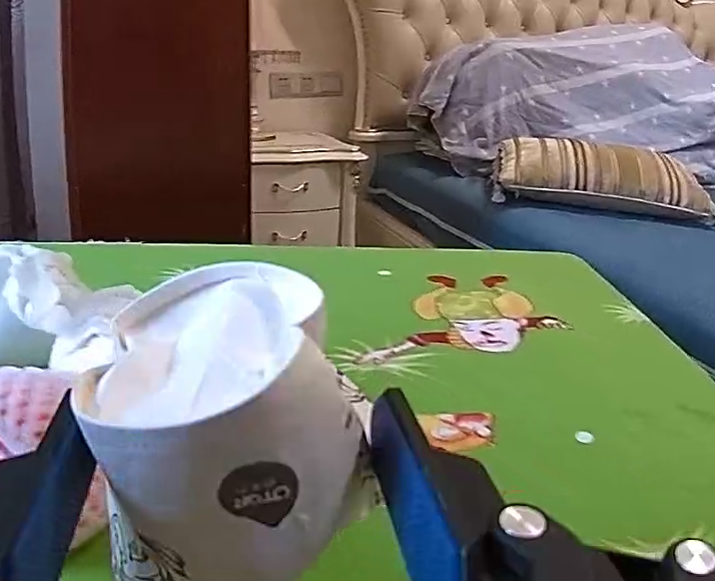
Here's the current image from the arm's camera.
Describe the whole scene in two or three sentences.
A gripper with black and blue jaws holds a white paper container stuffed with white tissue-like material over a green surface printed with cartoon pictures. Something pink and some crumpled white material are on the left. Behind are a cream bedside cabinet, a dark reddish-brown panel and a bed with a tufted headboard.

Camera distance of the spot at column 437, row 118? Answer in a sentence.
Along the camera's viewing axis, the spot at column 437, row 118 is 1.78 m out.

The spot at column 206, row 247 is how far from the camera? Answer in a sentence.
The camera sees the spot at column 206, row 247 at a depth of 0.60 m.

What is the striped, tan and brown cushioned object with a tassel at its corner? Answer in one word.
Pillow

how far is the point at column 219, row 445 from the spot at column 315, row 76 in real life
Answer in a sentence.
The distance from the spot at column 315, row 76 to the point at column 219, row 445 is 2.12 m.

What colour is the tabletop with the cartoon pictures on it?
Green

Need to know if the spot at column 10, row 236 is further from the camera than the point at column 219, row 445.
Yes

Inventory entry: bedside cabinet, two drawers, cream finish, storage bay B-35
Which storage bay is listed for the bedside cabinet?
B-35

